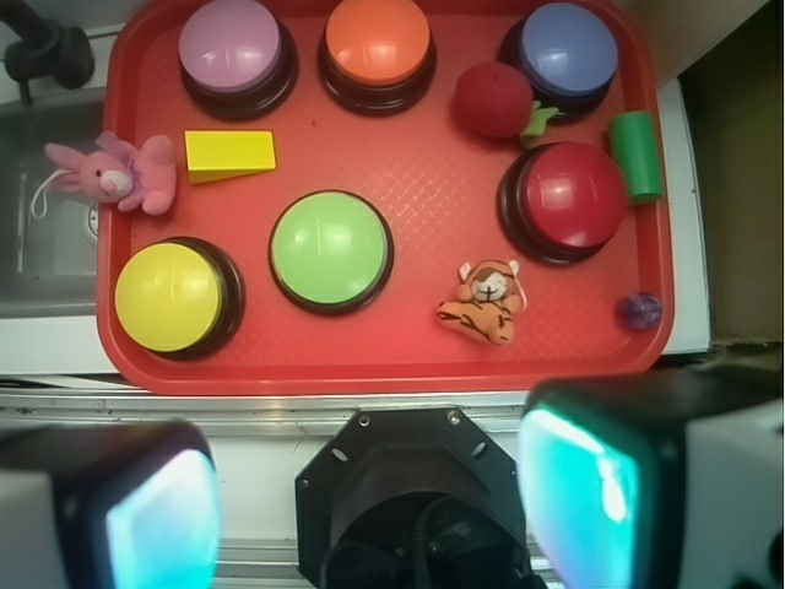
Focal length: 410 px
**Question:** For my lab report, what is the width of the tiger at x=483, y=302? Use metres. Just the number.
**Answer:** 0.042

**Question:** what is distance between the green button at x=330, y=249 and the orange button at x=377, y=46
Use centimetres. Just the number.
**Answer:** 14.0

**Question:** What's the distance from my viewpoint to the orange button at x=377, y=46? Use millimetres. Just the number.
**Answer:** 261

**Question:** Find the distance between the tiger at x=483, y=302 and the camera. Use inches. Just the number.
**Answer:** 10.4

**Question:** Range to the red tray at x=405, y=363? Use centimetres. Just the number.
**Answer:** 28.8

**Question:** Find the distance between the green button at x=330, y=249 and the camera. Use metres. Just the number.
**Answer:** 0.253

